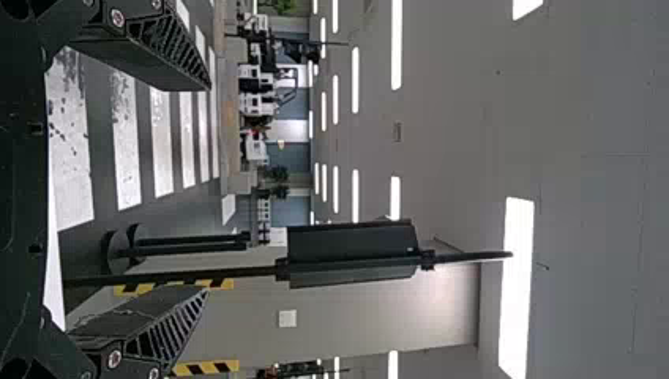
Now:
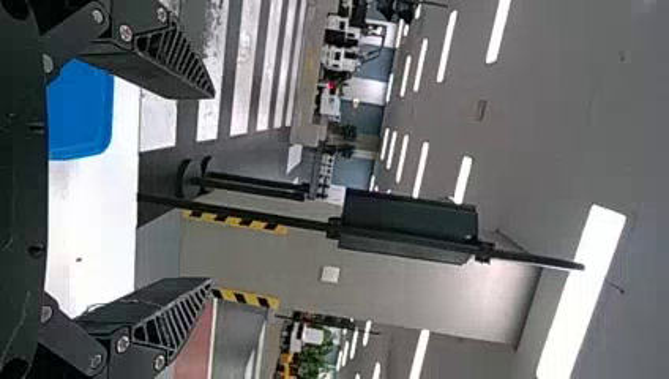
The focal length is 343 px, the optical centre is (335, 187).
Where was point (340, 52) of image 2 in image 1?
[256, 98]
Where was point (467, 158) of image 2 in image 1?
[395, 177]
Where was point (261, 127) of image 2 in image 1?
[188, 183]
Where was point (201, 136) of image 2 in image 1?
[123, 203]
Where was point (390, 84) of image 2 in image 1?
[311, 121]
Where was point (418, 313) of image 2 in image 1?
[382, 336]
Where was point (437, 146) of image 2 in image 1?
[367, 171]
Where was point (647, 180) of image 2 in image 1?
[541, 169]
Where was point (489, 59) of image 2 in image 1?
[394, 86]
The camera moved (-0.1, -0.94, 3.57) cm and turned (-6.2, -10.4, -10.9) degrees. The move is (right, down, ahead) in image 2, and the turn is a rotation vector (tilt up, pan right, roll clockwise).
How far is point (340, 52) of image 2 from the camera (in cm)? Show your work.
In image 1: (256, 98)
Lens distortion: small
Corrected for the turn = (256, 98) rotated by (6.2, 10.4, 10.9) degrees = (340, 52)
Shift in x = 340 − 340 = 0 px, too small to triangulate
Estimated depth ≈ 801.5 cm
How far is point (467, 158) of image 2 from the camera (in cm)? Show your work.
In image 1: (395, 177)
Lens distortion: small
Corrected for the turn = (395, 177) rotated by (6.2, 10.4, 10.9) degrees = (467, 157)
Shift in y = 157 − 158 = -1 px, too small to triangulate
Estimated depth ≈ 416.2 cm
